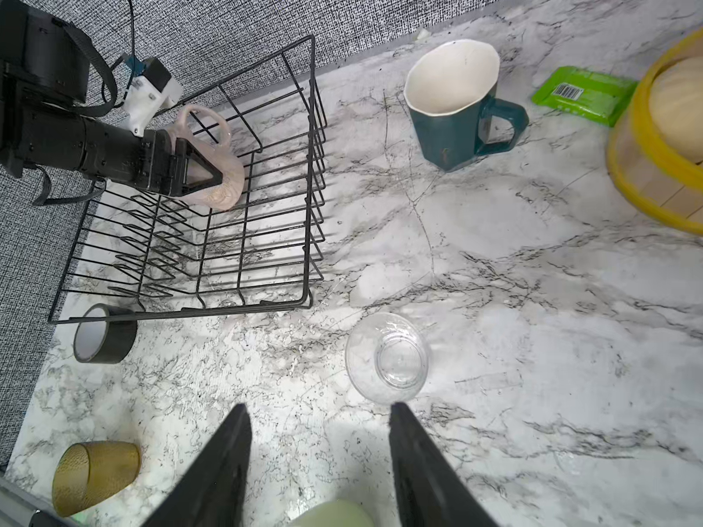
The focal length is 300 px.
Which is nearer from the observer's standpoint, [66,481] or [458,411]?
[458,411]

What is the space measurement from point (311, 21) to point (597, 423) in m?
0.61

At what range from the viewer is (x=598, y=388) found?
11.06 inches

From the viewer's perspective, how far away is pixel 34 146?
0.23 meters

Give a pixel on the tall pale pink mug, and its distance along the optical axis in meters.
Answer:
[226,187], 0.398 meters

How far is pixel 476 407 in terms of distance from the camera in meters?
0.30

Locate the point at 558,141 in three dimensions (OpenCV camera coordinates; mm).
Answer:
(228, -127, 354)

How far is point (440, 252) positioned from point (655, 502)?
0.24 metres

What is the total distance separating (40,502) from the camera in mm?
446

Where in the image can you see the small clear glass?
(387, 359)

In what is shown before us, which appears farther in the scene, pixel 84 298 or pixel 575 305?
pixel 84 298

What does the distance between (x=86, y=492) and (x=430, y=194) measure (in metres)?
0.55

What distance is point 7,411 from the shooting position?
1.805 feet

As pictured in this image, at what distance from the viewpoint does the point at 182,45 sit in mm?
526

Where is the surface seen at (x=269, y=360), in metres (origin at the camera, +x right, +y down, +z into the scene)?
(-0.111, 0.121, 0.389)

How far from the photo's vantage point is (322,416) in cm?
34.6

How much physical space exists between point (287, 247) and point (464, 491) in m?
0.39

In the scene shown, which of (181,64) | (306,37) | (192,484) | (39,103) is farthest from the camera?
(181,64)

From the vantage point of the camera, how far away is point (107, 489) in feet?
1.18
